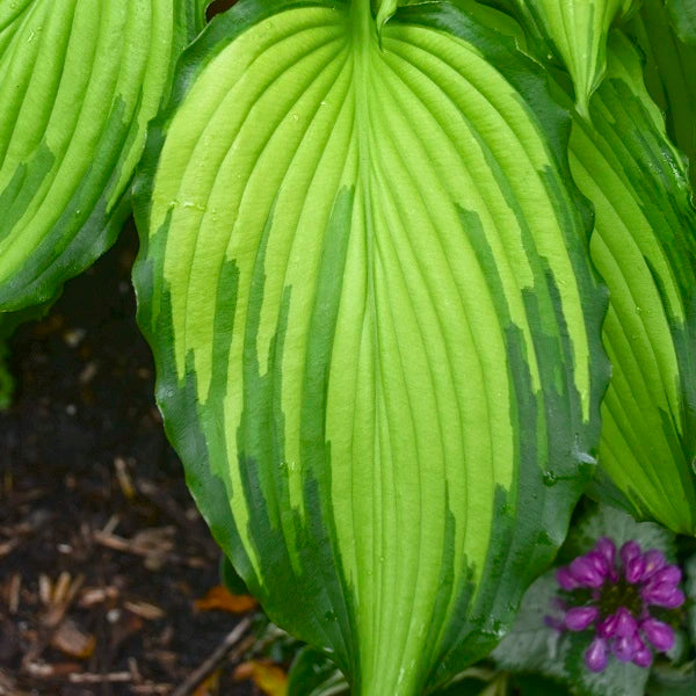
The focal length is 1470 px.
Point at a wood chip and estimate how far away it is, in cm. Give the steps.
Pixel: (101, 678)
Endpoints: (70, 679), (132, 676)
Apparent size = sqrt((132 - 70)^2 + (679 - 676)^2) = 62 px
True size: about 2.9 cm
Depth = focal length * true size / apparent size = 1470 * 2.9 / 62 = 68.8 cm
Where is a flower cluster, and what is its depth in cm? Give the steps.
Pixel: (621, 601)
Endpoints: (608, 538), (635, 664)
Apparent size = sqrt((635 - 608)^2 + (664 - 538)^2) = 129 px
True size: about 4.8 cm
Depth = focal length * true size / apparent size = 1470 * 4.8 / 129 = 54.7 cm
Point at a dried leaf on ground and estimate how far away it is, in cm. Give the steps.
Pixel: (225, 601)
Endpoints: (196, 600), (256, 603)
Apparent size = sqrt((256 - 196)^2 + (603 - 600)^2) = 60 px
True size: about 2.9 cm
Depth = focal length * true size / apparent size = 1470 * 2.9 / 60 = 71.0 cm
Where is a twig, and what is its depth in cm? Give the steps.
Pixel: (214, 659)
Endpoints: (180, 695), (251, 620)
Apparent size = sqrt((251 - 180)^2 + (695 - 620)^2) = 103 px
True size: about 4.9 cm
Depth = focal length * true size / apparent size = 1470 * 4.9 / 103 = 69.9 cm
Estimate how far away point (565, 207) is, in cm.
45.2
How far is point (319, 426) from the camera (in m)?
0.460
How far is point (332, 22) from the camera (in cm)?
48.2
